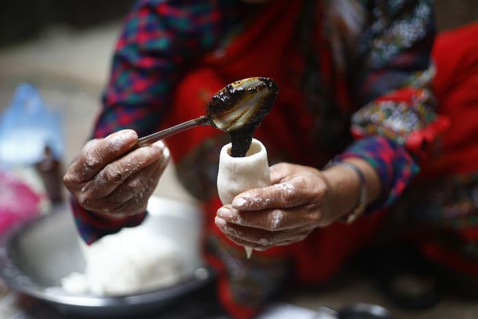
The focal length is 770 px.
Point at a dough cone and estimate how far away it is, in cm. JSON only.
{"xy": [242, 173], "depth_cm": 53.2}
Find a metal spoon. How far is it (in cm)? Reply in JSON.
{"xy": [230, 108], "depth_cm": 52.1}
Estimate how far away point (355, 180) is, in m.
0.632
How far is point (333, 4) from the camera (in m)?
0.744
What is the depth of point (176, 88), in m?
0.788
